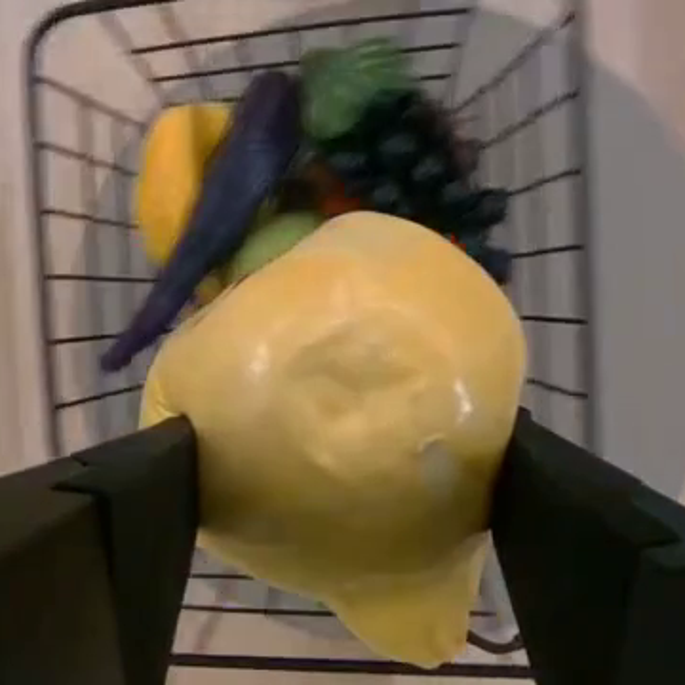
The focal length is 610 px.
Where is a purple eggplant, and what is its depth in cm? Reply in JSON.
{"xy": [223, 185], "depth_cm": 29.1}
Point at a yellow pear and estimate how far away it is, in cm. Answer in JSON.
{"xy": [337, 413], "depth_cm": 9.3}
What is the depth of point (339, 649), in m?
0.392
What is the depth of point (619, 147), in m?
0.338
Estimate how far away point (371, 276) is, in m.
0.097
